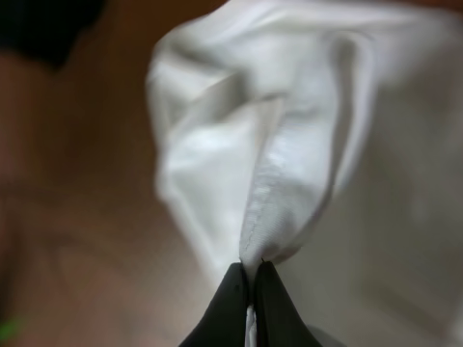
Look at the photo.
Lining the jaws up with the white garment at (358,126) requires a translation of 69 mm right and 13 mm up.
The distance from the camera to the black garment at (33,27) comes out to 281 mm.
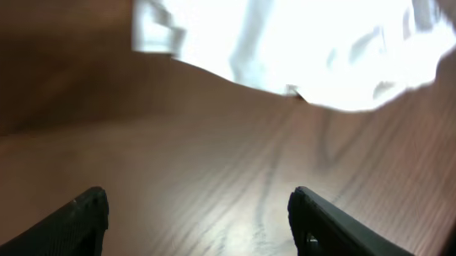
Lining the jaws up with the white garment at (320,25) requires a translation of 119 mm right and 24 mm up.
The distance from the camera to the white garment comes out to 268 mm.
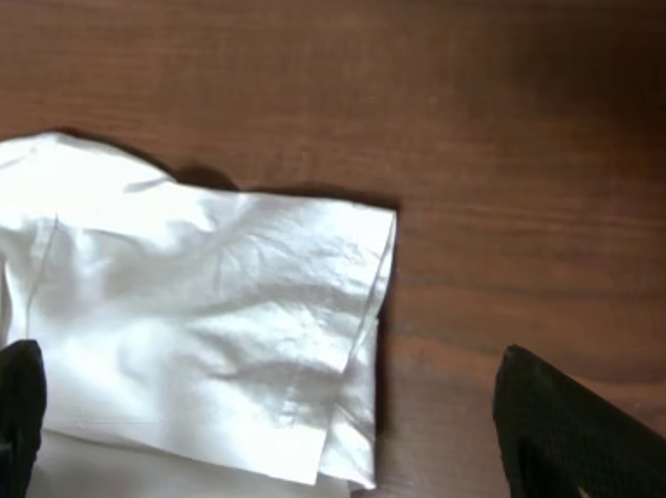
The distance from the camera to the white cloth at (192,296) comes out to 301 mm.
